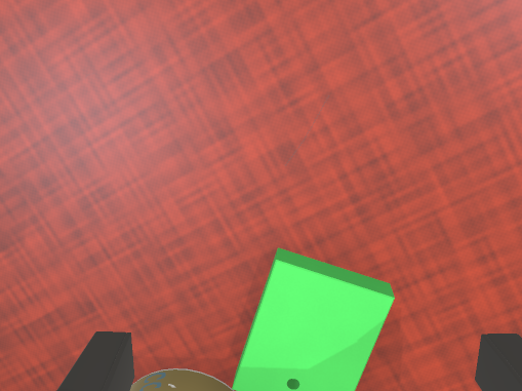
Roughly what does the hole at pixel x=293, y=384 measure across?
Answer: 0.5 centimetres
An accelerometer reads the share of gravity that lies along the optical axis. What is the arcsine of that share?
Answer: 75°
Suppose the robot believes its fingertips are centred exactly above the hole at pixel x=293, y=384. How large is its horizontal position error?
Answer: 4.0 centimetres
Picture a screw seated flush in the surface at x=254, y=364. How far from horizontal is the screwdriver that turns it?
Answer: 90°
